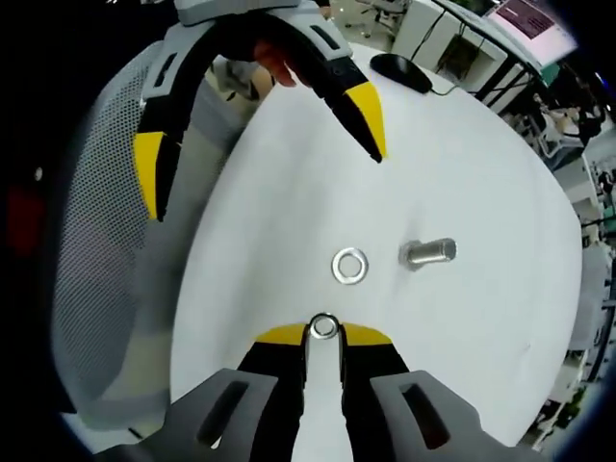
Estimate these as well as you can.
- With respect to the picture, does the black computer mouse head down or up to reach the small washer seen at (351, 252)?
- down
- Would a 20 mm gap between the fingers be too small for the small washer? Reply YES or NO.
- YES
